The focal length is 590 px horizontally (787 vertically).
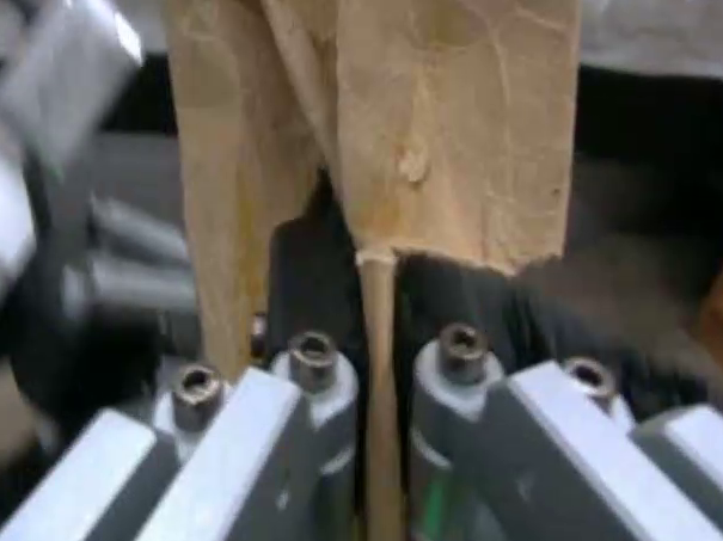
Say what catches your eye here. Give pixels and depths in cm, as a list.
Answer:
- paper bag (388, 55): 10.7 cm

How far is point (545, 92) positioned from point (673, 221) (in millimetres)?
1352

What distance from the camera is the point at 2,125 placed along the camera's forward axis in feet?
0.546

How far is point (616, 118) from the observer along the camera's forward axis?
2.952 ft

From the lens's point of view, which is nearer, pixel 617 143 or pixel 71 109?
pixel 71 109

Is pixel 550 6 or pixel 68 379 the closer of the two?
pixel 550 6

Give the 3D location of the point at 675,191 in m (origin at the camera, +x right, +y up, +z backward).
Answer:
(0.637, 0.125, -1.260)

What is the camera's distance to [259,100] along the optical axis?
0.121 m

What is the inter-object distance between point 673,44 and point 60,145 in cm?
80.4

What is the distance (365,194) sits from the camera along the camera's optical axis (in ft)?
0.362

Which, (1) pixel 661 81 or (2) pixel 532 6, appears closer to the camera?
(2) pixel 532 6

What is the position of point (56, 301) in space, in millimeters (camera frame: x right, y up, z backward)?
(-90, -7, -164)

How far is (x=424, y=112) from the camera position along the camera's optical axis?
111 mm

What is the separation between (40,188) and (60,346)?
43 mm

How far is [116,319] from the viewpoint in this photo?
0.558 feet

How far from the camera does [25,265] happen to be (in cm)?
17.0

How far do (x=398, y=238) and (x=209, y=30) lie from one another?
0.053 meters

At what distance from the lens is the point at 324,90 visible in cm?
11.3
